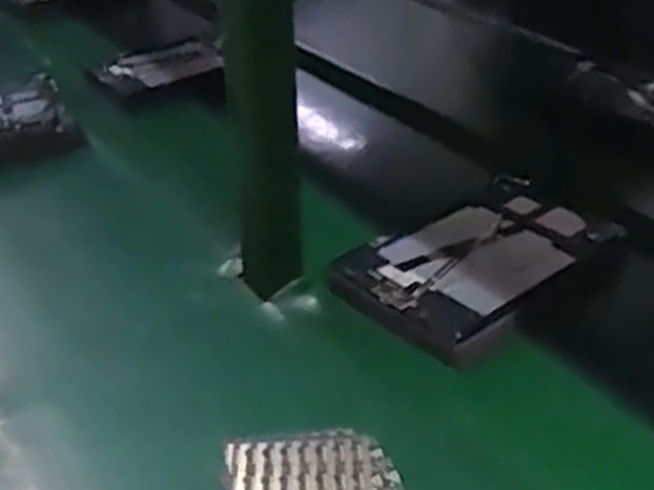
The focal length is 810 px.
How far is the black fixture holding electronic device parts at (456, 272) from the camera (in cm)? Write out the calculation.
Opposite edges: (326, 274), (623, 229)
True size: about 27.2 cm
Size in the image = sqrt((623 - 326)^2 + (274 - 229)^2) = 300 px
Distance from the camera = focal length * true size / size in the image = 810 * 27.2 / 300 = 73.4 cm
